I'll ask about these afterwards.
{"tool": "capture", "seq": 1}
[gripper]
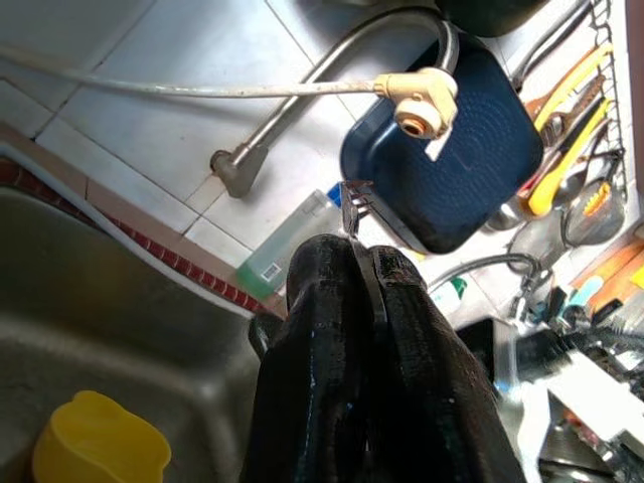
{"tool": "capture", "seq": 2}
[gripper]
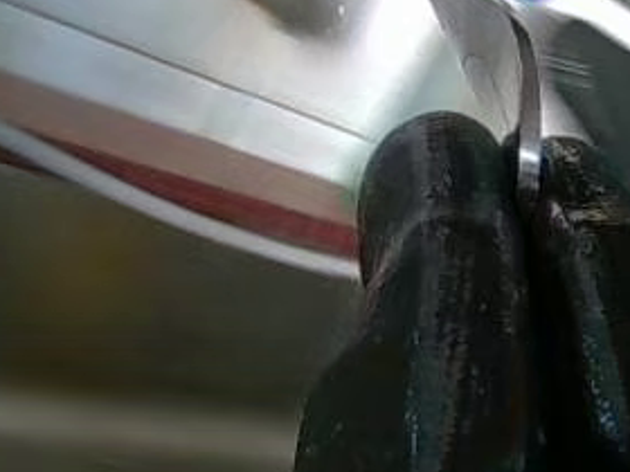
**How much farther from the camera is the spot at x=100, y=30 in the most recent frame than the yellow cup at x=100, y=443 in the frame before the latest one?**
0.175 m

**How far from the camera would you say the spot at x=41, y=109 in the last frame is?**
0.489 m

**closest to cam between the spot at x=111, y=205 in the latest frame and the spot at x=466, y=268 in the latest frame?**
the spot at x=466, y=268 in the latest frame

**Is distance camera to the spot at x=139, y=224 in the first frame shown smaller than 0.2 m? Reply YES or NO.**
NO

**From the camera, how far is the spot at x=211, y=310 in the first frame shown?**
0.500 m

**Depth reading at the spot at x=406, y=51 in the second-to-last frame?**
0.525 m

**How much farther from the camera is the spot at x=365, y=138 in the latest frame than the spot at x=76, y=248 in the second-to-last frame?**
0.225 m

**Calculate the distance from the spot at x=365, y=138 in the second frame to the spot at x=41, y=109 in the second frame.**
0.216 m

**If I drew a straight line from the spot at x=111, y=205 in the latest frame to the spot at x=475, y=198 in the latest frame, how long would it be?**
0.403 m

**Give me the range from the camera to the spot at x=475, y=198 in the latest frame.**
0.077 m

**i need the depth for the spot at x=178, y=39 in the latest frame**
0.528 m

